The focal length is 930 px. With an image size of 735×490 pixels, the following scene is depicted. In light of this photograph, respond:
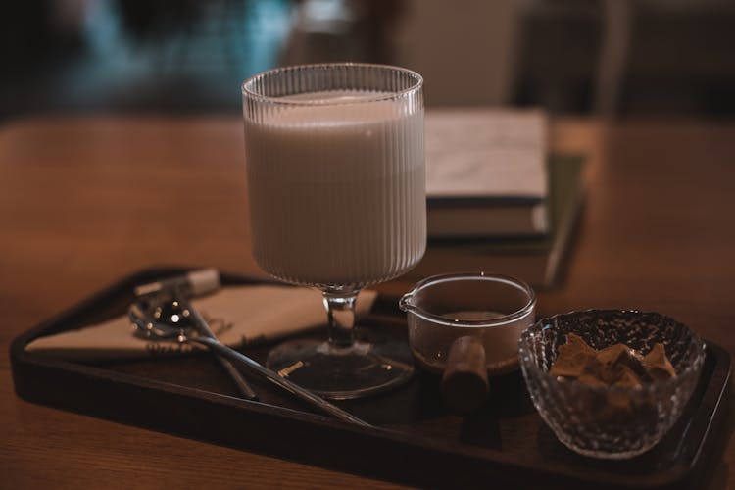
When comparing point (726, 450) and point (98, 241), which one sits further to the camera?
point (98, 241)

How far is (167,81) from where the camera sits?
317 centimetres

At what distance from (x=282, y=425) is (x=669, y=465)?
0.61 ft

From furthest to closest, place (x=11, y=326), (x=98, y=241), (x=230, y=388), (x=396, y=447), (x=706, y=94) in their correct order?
(x=706, y=94), (x=98, y=241), (x=11, y=326), (x=230, y=388), (x=396, y=447)

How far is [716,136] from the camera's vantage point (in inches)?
40.3

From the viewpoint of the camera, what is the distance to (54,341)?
0.56m

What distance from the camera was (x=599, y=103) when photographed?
7.58 feet

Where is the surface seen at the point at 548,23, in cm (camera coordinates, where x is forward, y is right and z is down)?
(228, 44, -54)

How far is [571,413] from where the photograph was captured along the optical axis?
42 centimetres

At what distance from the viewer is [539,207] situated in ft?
2.24

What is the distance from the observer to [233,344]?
22.5 inches

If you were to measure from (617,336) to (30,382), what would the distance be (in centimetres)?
33

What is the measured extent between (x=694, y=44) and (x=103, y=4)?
244 cm

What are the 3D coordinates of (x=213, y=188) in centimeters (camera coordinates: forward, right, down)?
(93, -15, -6)

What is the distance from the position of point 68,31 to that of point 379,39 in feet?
7.37

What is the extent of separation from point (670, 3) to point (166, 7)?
1906mm

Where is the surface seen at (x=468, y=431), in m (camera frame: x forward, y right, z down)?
(0.47, 0.05, 0.09)

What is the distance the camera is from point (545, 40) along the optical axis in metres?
2.30

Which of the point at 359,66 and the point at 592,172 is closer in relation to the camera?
the point at 359,66

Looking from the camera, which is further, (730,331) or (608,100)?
(608,100)

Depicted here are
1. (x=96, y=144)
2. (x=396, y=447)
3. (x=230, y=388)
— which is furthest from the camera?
(x=96, y=144)

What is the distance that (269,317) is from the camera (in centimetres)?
60

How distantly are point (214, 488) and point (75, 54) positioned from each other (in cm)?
335
